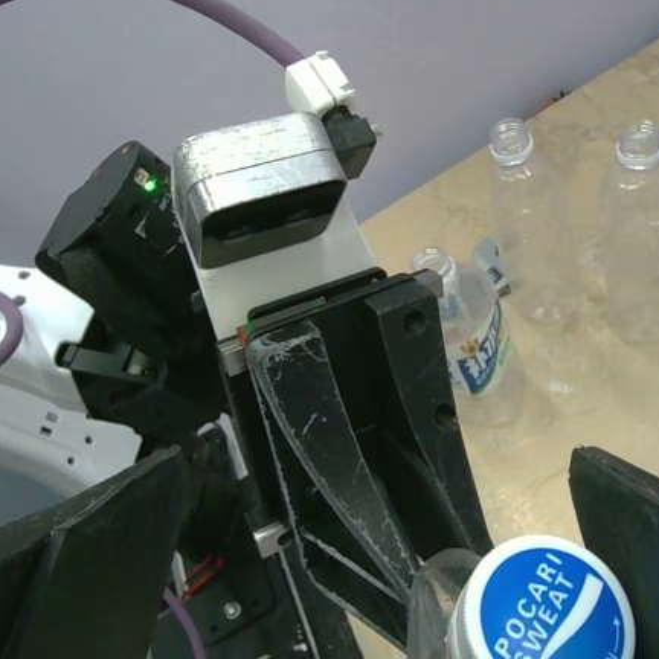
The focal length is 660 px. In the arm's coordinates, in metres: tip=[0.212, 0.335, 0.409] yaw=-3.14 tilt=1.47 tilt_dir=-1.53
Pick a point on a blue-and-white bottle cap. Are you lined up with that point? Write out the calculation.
Blue-and-white bottle cap: pixel (545, 609)
Spot straight below the gripper: (449, 557)
Offset right in the image ≈ 0.032 m
Offset up in the image ≈ -0.035 m
Image right, in the arm's axes = (cos(yaw), sin(yaw)) = (cos(-3.14), sin(-3.14)) = (-1.000, -0.002)
Image up, in the arm's axes = (-sin(yaw), cos(yaw)) = (0.002, -1.000)
Move = offset right × image right + offset up × image up = 0.032 × (-1.000, -0.002) + (-0.035) × (0.002, -1.000) = (-0.032, 0.035) m
Goal = tip + move = (0.212, 0.335) + (-0.032, 0.035) = (0.180, 0.370) m
Length of the move = √((-0.032)² + 0.035²) = 0.047 m
Lined up (within 0.02 m)? 0.047 ≥ 0.02, so no
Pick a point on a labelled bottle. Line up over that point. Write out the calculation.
Labelled bottle: pixel (644, 205)
Spot straight below the gripper: (449, 557)
Offset right in the image ≈ 0.117 m
Offset up in the image ≈ 0.287 m
Image right, in the arm's axes = (cos(yaw), sin(yaw)) = (cos(-3.14), sin(-3.14)) = (-1.000, -0.002)
Image up, in the arm's axes = (-sin(yaw), cos(yaw)) = (0.002, -1.000)
Move = offset right × image right + offset up × image up = 0.117 × (-1.000, -0.002) + 0.287 × (0.002, -1.000) = (-0.116, -0.287) m
Goal = tip + move = (0.212, 0.335) + (-0.116, -0.287) = (0.096, 0.048) m
Length of the move = √((-0.116)² + (-0.287)²) = 0.310 m
Lined up to begin with (within 0.02 m)? 0.310 ≥ 0.02, so no
